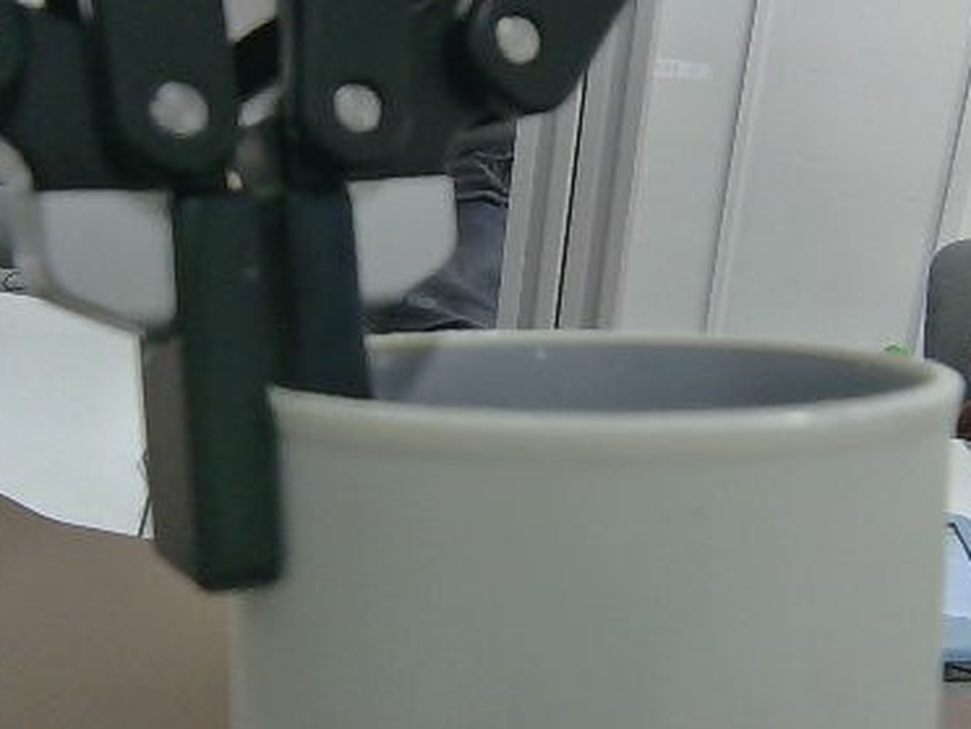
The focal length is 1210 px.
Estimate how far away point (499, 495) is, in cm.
10.4
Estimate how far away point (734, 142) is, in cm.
244.5
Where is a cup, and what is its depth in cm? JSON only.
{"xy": [588, 659], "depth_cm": 10.4}
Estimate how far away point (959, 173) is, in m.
2.382
